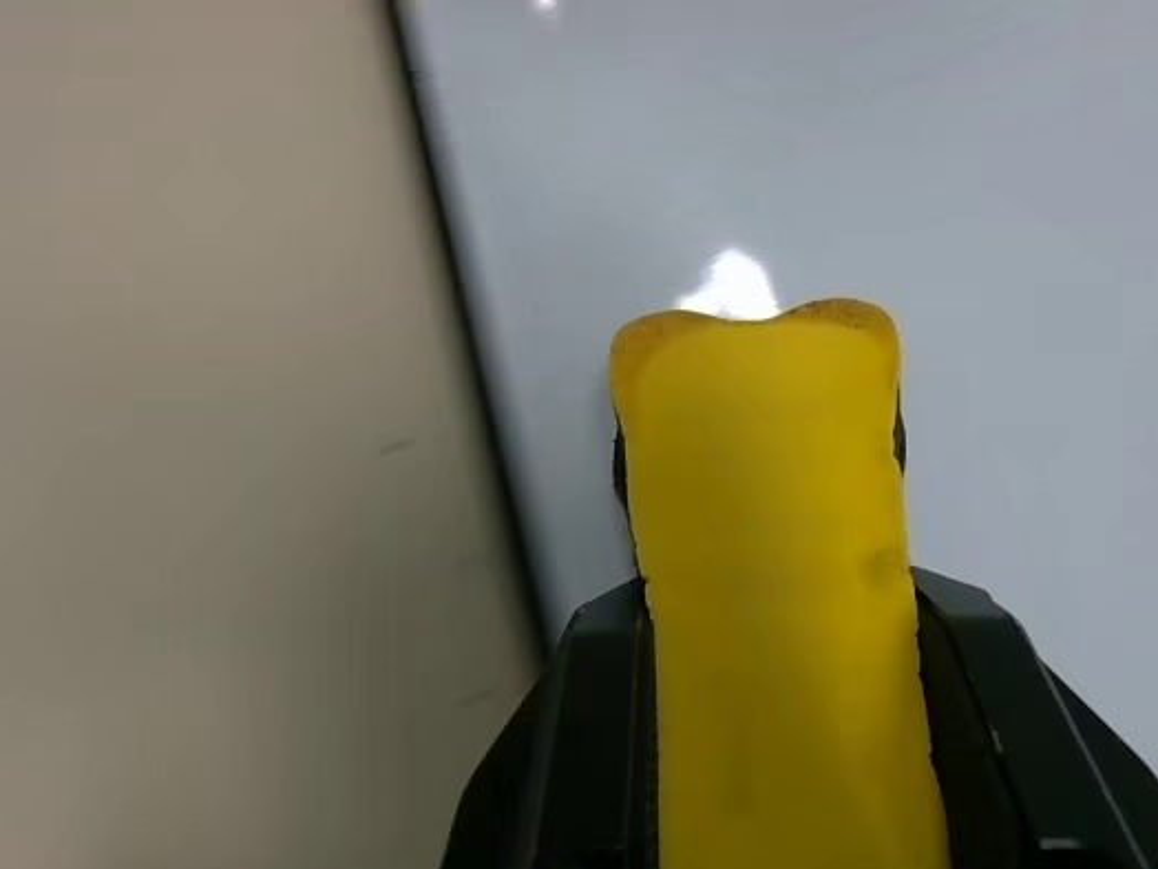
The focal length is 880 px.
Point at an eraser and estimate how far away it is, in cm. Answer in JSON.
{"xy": [778, 642], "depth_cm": 8.1}
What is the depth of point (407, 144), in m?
0.135
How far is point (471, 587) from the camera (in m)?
0.110
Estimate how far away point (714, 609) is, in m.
0.083
